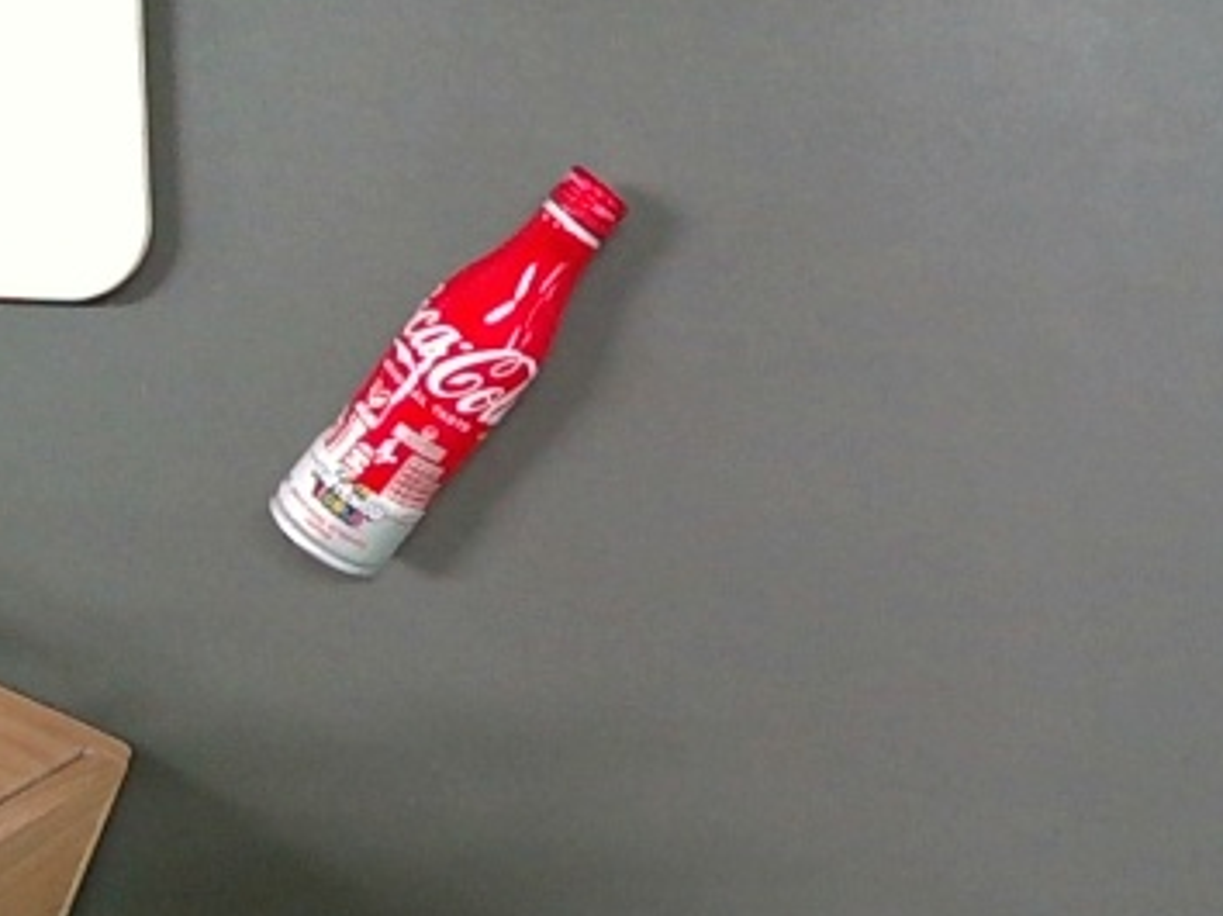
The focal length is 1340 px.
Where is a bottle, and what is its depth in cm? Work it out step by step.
Location: (447, 378)
Edges: (307, 555), (605, 183)
Size in pixels = sqrt((605 - 307)**2 + (555 - 183)**2) = 477 px
True size ~ 19.2 cm
Depth = focal length * true size / size in pixels = 1340 * 19.2 / 477 = 53.9 cm
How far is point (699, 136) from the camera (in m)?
0.553
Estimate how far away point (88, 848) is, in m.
0.580
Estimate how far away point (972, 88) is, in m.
0.550
